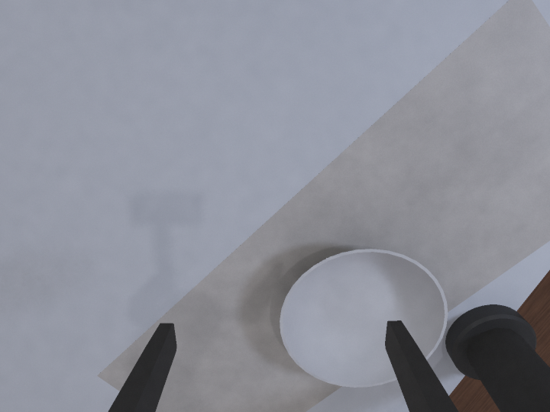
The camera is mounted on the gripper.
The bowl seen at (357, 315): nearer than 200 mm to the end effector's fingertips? No
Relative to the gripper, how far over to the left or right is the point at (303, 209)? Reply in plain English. The lateral shift required before the jaws line up with the point at (303, 209) is 25 mm right.
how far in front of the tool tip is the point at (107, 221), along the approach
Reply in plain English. Only counting the approach direction, the point at (107, 221) is forward of the fingertip plane by 201 mm.
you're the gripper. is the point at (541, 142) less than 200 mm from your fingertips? No
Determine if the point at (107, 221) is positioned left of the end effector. Yes
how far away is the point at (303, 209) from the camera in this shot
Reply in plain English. Measured from the camera, the point at (303, 209) is 365 mm away.
